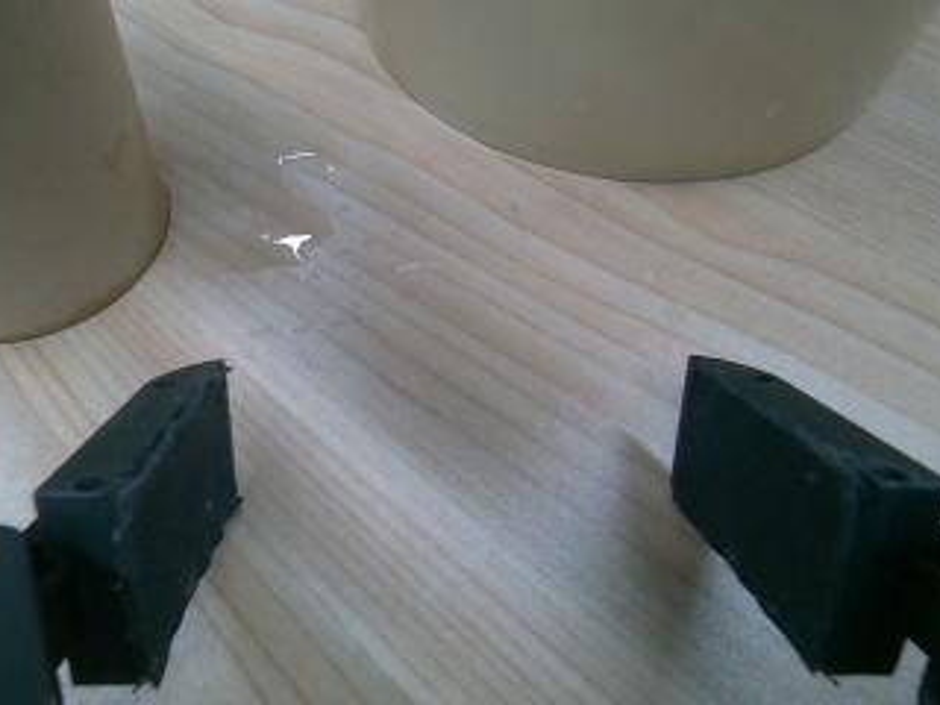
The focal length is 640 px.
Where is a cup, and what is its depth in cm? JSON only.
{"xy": [624, 89], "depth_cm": 12.0}
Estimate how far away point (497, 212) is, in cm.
13.4
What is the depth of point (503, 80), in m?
0.129
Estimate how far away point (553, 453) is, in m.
0.107
